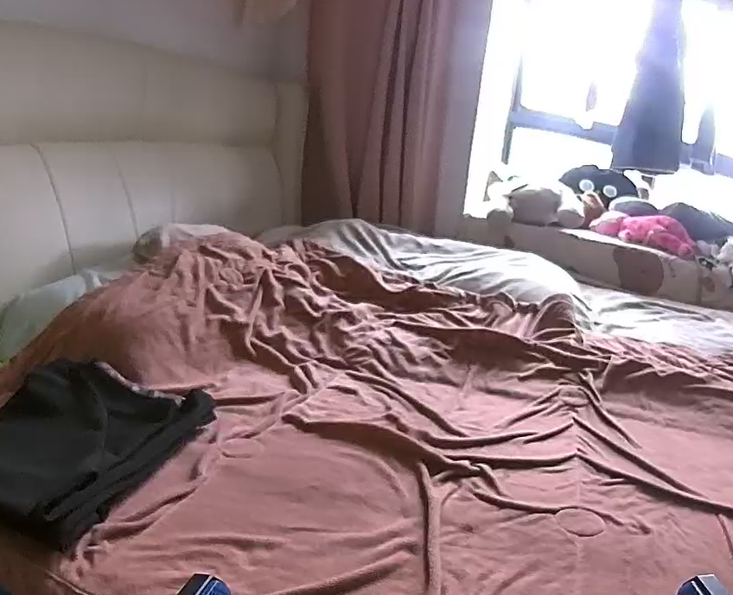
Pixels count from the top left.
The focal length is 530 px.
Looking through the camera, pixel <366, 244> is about 1.5 m away.
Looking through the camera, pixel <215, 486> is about 0.5 m away.
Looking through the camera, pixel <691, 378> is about 0.9 m away.
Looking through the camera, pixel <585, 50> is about 2.2 m away.
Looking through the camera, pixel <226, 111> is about 1.6 m away.
